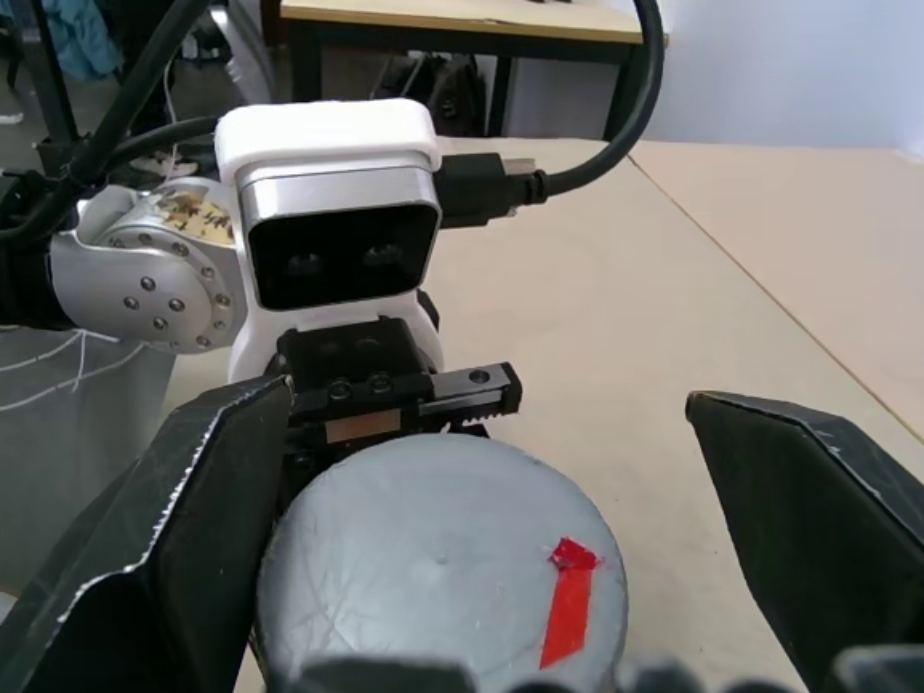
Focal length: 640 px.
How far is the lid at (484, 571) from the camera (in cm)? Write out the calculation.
Real size ≈ 4.4 cm
Edges: (272, 539), (626, 594)
Size in pixels = sqrt((626 - 272)^2 + (594 - 539)^2) = 358 px
Distance = focal length * real size / size in pixels = 640 * 4.4 / 358 = 7.9 cm
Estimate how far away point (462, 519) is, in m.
0.079
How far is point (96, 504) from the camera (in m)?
0.062
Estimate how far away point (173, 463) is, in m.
0.066
